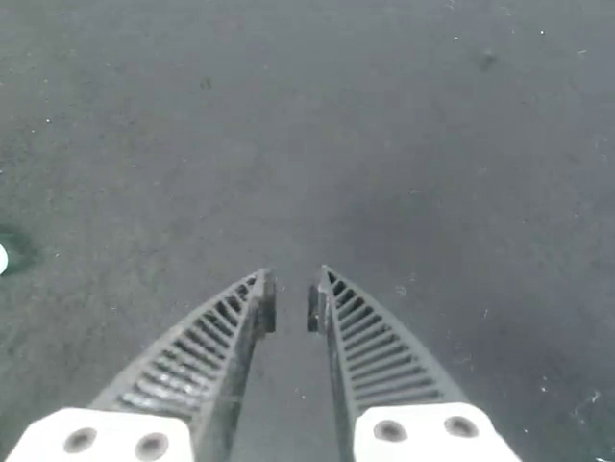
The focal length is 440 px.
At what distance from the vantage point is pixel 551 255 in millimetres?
204

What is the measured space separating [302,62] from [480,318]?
16.7 cm

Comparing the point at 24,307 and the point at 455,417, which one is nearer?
the point at 455,417

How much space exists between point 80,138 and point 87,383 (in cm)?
13.5

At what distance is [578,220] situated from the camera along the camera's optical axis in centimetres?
20.8

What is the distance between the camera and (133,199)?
0.774 ft

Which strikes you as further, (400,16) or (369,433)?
(400,16)

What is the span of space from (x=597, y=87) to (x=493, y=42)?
0.191 feet

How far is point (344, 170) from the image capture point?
0.750 ft

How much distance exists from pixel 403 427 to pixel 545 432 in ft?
0.469

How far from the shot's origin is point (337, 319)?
0.112 meters

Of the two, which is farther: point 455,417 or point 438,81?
point 438,81

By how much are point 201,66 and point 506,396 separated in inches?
9.19

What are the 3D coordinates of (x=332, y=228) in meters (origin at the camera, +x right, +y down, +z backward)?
(0.016, 0.002, -0.220)

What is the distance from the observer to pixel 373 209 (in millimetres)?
220

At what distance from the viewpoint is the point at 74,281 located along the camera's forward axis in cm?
22.5

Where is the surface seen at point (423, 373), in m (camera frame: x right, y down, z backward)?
(0.025, 0.031, -0.092)

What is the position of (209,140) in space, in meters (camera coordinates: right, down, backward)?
(-0.051, -0.047, -0.243)

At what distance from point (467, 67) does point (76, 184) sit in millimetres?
225

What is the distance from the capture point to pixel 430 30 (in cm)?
25.0

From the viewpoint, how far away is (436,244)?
211 mm
